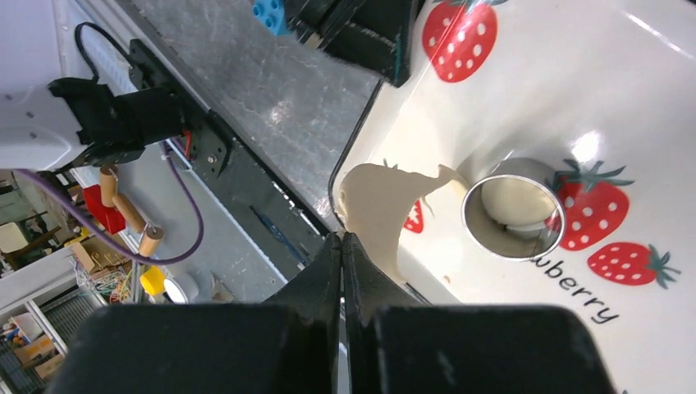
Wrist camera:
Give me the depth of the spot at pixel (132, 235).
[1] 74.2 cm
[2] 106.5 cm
[1]
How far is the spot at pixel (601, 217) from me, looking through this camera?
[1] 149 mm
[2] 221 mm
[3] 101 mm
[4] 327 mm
[2]
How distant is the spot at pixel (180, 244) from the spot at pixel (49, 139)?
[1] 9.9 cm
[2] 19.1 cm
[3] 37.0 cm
[3]
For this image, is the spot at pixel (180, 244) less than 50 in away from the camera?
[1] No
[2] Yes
[2]
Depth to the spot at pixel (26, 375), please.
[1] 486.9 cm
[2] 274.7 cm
[2]
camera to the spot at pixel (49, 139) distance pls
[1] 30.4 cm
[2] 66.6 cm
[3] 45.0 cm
[1]
